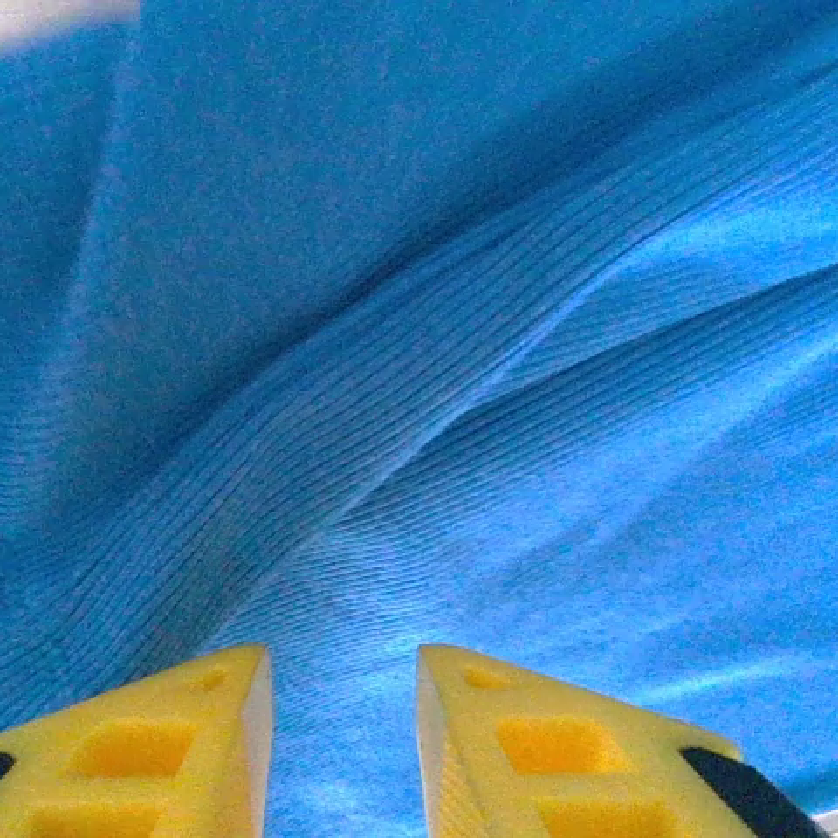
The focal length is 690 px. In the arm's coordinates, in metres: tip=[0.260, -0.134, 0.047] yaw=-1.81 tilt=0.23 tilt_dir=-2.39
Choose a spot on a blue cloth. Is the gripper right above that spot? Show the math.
Blue cloth: pixel (339, 332)
Going straight down, the gripper lands at: (316, 558)
Gap right in the image ≈ 0.005 m
Gap up in the image ≈ 0.040 m
Image right, in the arm's axes = (cos(yaw), sin(yaw)) = (cos(-1.81), sin(-1.81)) = (-0.237, -0.972)
Image up, in the arm's axes = (-sin(yaw), cos(yaw)) = (0.972, -0.237)
Move = gap right × image right + gap up × image up = 0.005 × (-0.237, -0.972) + 0.040 × (0.972, -0.237) = (0.038, -0.014) m
Goal = tip + move = (0.260, -0.134) + (0.038, -0.014) = (0.298, -0.148) m
Length of the move = √(0.038² + (-0.014)²) = 0.040 m
Lined up (within 0.02 m)? 0.040 ≥ 0.02, so no
